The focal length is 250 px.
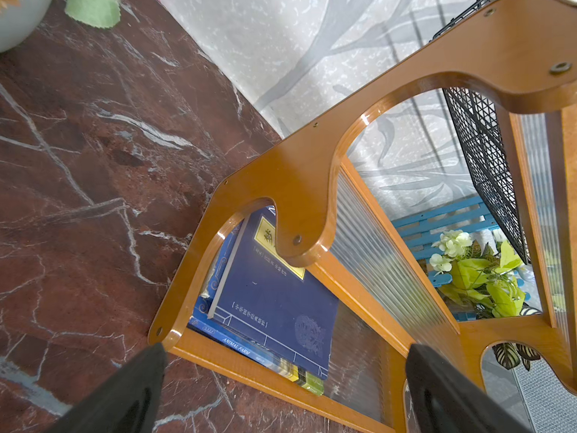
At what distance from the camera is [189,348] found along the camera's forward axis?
0.697 feet

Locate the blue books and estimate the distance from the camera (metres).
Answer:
(269, 299), 0.273 metres

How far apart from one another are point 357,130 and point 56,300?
24.7 cm

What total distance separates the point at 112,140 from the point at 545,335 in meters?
0.65

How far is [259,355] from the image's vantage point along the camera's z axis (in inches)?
10.20

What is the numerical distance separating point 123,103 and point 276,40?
10.21 inches

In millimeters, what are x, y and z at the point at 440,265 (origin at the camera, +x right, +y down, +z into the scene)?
(320, 96, 538)

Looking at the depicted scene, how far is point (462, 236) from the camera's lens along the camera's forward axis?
51.3 centimetres

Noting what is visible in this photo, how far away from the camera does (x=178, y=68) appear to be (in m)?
0.33

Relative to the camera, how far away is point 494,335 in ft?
1.51

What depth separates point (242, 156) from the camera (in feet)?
1.27

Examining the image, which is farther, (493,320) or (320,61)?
(493,320)

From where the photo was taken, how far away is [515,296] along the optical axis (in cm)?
52.4

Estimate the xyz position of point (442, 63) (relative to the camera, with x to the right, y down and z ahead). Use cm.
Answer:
(9.9, -9.2, 16.4)

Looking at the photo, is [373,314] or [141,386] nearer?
[141,386]

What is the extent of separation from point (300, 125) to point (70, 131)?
384mm

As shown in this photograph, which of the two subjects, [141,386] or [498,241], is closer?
[141,386]

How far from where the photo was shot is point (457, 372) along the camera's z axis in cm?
7.8
